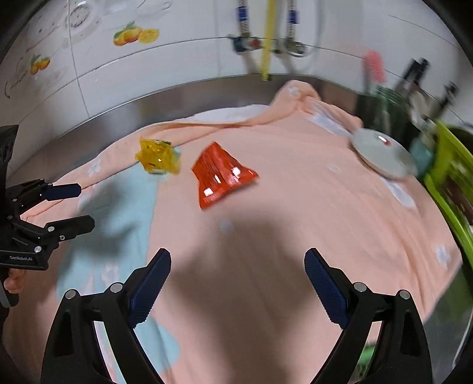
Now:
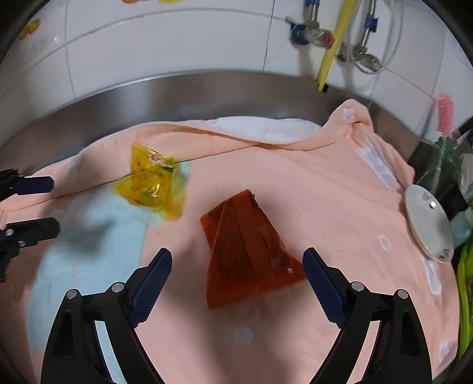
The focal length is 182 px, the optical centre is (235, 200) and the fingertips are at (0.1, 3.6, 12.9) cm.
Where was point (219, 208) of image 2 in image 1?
[201, 155]
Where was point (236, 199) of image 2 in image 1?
[209, 148]
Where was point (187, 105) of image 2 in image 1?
[171, 111]
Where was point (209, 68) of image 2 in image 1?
[181, 83]
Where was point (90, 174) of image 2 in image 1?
[110, 166]
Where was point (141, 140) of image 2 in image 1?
[144, 138]
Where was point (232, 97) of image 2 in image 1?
[201, 99]
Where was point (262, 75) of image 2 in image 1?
[220, 80]
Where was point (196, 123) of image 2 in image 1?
[180, 120]
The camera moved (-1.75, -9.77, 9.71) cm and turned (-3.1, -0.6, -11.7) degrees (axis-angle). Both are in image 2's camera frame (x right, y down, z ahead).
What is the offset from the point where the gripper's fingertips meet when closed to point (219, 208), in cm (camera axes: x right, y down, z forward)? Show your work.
Match in image 1: (201, 155)
Lens distortion: small
With the camera's turn undone = (201, 155) rotated by (3.1, 0.6, 11.7) degrees = (213, 139)
Parallax in y = 139 - 208 = -69 px
Pixels from centre = 139 - 200 = -61 px
Depth = (focal length * move down - pixels from centre * move ahead) / parallax = (182 * (-9.77) - (-61) * 9.71) / (-69) = (-1778.14 - (-592.31)) / (-69) = -1185.83 / (-69) = 17.2 cm
Right of the camera = (x - centre x) * depth / focal length = (219 - 235) * 17.2 / 182 = -1.5 cm
Down from the camera = (y - centre y) * depth / focal length = (208 - 200) * 17.2 / 182 = 0.8 cm
Offset = (right, down, depth) - fingertips = (-1.5, 0.8, 17.2) - (0.1, 3.6, 12.9) = (-1.6, -2.8, 4.3) cm
Would closing now pinch that exact spot? no
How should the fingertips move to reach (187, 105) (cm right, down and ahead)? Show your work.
Match in image 1: (171, 111)
Lens distortion: too large to triangulate
Estimated depth: about 24.7 cm
Right of the camera: about -7.4 cm
Down from the camera: about -14.8 cm
Offset = (right, down, depth) - fingertips = (-7.4, -14.8, 24.7) - (0.1, 3.6, 12.9) = (-7.5, -18.4, 11.8) cm
Would closing now pinch that exact spot? no
